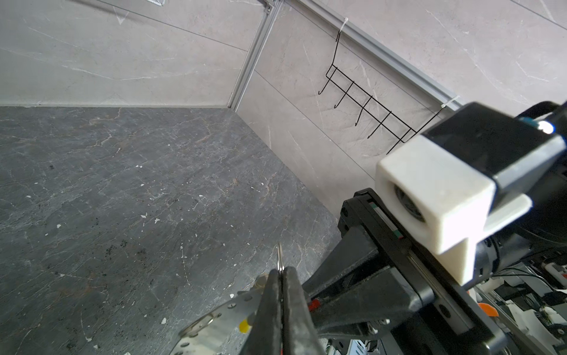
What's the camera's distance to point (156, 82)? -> The camera depth at point (156, 82) is 613mm.
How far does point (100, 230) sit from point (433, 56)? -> The distance separating point (433, 56) and point (100, 230) is roughly 848mm.
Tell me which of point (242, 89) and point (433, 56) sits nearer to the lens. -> From the camera's viewpoint, the closer of point (242, 89) and point (433, 56) is point (433, 56).
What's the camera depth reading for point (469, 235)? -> By my estimate, point (469, 235) is 76mm from the camera.
